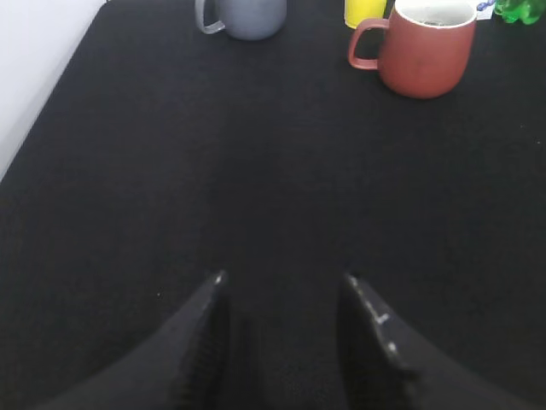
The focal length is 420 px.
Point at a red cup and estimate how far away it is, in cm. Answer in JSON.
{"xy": [426, 47], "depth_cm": 39.8}
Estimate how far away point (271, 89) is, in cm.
45.4
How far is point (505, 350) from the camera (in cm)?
26.9
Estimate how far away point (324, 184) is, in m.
0.363
